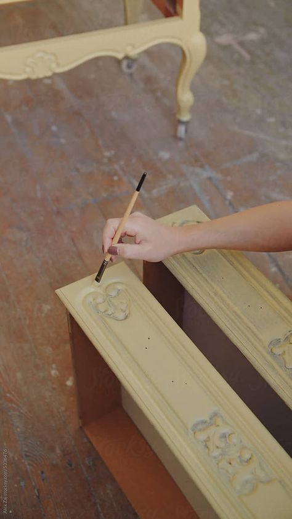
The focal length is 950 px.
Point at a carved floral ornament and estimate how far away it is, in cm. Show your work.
Pixel: (230, 454)
Edge pixels: (202, 420), (257, 486)
Size in the image = sqrt((257 - 202)^2 + (486 - 420)^2) = 86 px
Actual size: about 10.6 cm
Distance from the camera = focal length * actual size / size in the image = 950 * 10.6 / 86 = 117.1 cm
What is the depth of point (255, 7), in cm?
254.9
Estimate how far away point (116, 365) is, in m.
1.249
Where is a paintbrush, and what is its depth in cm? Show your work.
Pixel: (121, 228)
Edge pixels: (97, 282), (144, 172)
Size in the image = sqrt((144 - 97)^2 + (282 - 172)^2) = 120 px
Actual size: about 16.8 cm
Distance from the camera = focal length * actual size / size in the image = 950 * 16.8 / 120 = 133.0 cm
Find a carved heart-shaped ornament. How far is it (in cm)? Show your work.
Pixel: (109, 302)
Edge pixels: (84, 299), (129, 303)
Size in the image = sqrt((129 - 84)^2 + (303 - 299)^2) = 45 px
Actual size: about 6.2 cm
Distance from the camera = focal length * actual size / size in the image = 950 * 6.2 / 45 = 130.9 cm
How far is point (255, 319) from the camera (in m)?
1.290
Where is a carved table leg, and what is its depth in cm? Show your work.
Pixel: (186, 77)
Edge pixels: (178, 137), (197, 33)
Size in the image = sqrt((197 - 178)^2 + (137 - 33)^2) = 106 px
Actual size: about 22.0 cm
Distance from the camera = focal length * actual size / size in the image = 950 * 22.0 / 106 = 197.2 cm
